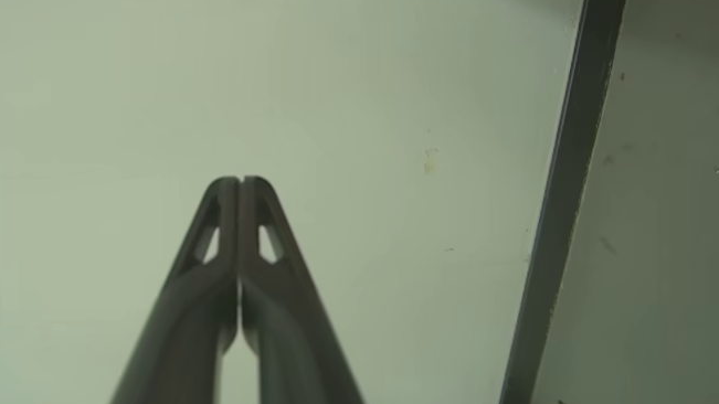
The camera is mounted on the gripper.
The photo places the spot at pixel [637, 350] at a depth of 0.70 meters.
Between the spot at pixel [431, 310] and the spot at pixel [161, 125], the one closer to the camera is the spot at pixel [161, 125].
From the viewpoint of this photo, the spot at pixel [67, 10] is 0.47 meters away.
